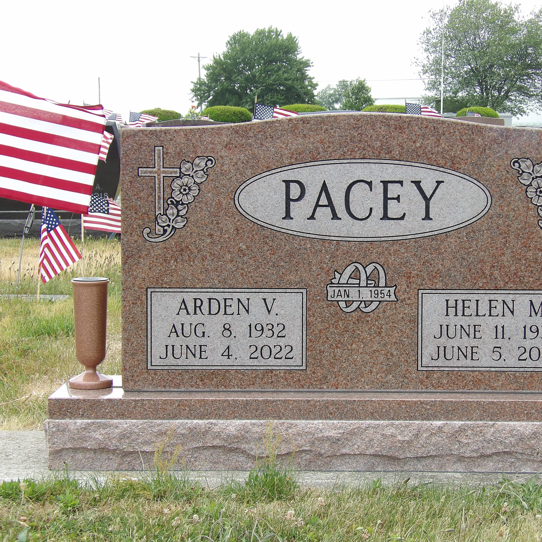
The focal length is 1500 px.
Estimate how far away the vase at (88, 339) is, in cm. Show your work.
Endpoints: (91, 277), (90, 389)
Real size ≈ 25.9 cm
Apparent size = √((91 - 90)² + (389 - 277)²) = 112 px
Depth = focal length · real size / apparent size = 1500 · 25.9 / 112 = 346.9 cm
